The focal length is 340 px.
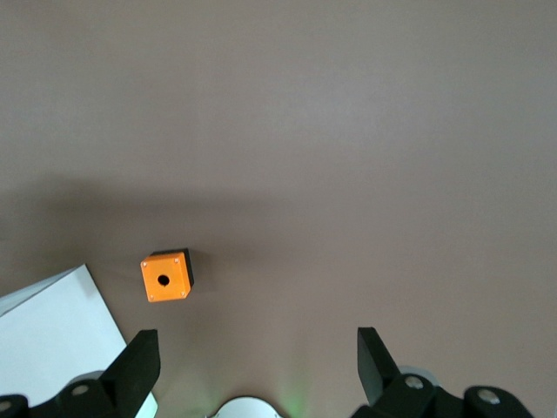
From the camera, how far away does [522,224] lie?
2.147 feet

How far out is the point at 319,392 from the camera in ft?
2.393

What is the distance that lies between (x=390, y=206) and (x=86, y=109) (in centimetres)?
59.9

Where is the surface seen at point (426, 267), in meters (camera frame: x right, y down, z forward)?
(0.294, 0.115, 0.674)

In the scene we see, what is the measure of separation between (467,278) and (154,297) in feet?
2.018

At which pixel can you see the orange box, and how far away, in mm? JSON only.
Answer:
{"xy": [164, 277], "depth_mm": 624}

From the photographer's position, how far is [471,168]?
2.082 feet

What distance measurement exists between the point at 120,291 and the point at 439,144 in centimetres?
68.9

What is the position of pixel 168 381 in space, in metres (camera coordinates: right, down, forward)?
(-0.243, 0.372, 0.726)

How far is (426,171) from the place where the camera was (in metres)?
0.636

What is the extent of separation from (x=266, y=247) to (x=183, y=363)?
0.316 meters

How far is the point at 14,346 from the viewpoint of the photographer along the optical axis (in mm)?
453

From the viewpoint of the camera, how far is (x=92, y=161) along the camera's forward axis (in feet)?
2.084

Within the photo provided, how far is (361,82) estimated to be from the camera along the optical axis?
23.85 inches

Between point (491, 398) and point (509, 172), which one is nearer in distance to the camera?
point (491, 398)

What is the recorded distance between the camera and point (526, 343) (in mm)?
705

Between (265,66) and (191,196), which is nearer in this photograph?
(265,66)

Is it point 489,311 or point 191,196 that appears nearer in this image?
point 191,196
